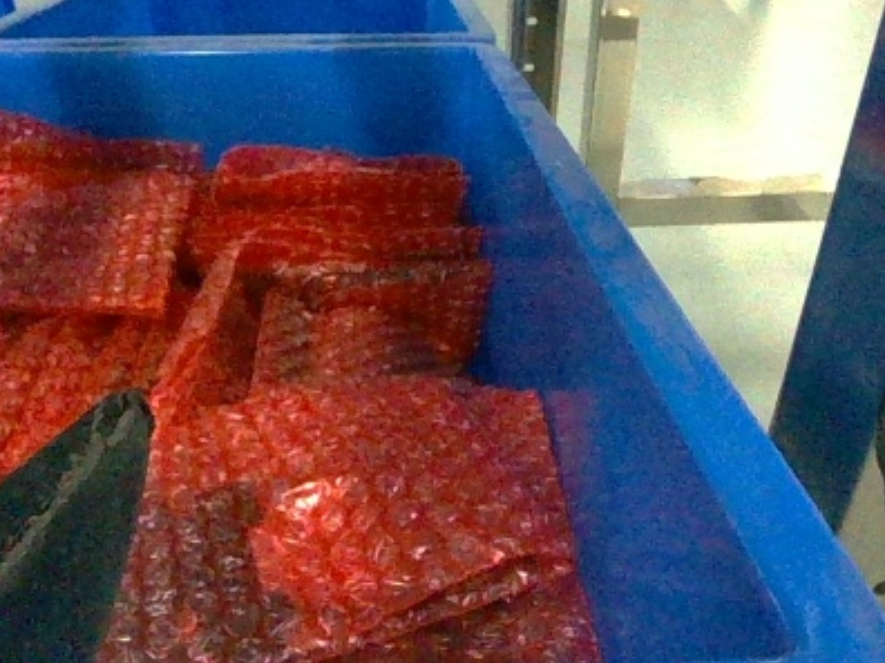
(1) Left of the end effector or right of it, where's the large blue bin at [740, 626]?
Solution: It's right for the large blue bin at [740, 626].
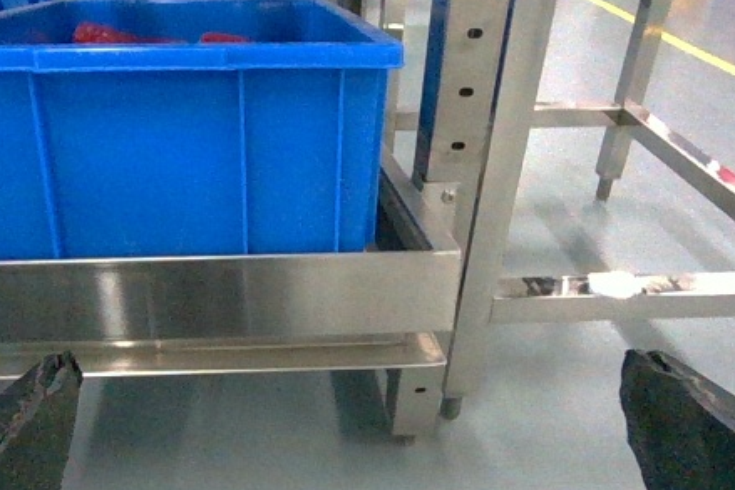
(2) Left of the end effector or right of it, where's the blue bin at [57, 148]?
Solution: It's left for the blue bin at [57, 148].
